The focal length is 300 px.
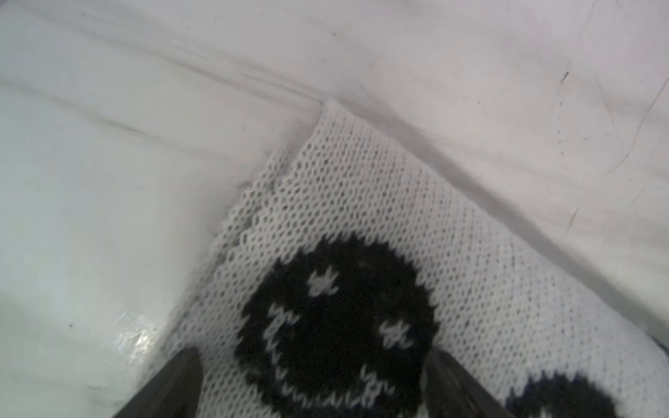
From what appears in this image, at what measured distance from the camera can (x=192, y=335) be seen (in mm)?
97

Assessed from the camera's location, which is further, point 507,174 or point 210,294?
point 507,174

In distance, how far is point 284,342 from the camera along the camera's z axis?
101mm

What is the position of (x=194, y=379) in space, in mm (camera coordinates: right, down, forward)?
(-43, 48, 90)

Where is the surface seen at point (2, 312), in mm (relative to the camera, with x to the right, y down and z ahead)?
(-124, 36, 106)

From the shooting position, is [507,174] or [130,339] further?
[507,174]

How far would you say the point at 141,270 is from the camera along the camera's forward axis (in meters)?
0.117

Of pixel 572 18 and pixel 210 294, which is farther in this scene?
pixel 572 18

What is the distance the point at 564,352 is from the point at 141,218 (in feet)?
0.549

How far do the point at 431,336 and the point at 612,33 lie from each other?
0.589 feet

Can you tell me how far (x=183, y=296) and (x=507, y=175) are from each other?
0.151 meters

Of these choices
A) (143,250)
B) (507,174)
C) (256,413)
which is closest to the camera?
(256,413)

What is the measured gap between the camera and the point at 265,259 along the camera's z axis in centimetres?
10.4

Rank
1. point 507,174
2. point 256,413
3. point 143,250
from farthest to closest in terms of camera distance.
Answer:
point 507,174 > point 143,250 > point 256,413

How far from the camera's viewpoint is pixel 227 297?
3.96 inches

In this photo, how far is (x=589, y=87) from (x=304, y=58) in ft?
0.476

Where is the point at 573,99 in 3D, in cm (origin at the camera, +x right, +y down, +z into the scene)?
(11.9, -5.2, 15.4)

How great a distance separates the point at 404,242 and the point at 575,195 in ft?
0.332

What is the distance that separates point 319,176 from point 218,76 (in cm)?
6.1

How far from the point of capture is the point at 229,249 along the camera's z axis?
0.365 ft

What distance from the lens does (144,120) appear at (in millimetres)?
117

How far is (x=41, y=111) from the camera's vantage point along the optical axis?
10.9 centimetres

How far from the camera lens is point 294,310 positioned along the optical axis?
0.339 feet
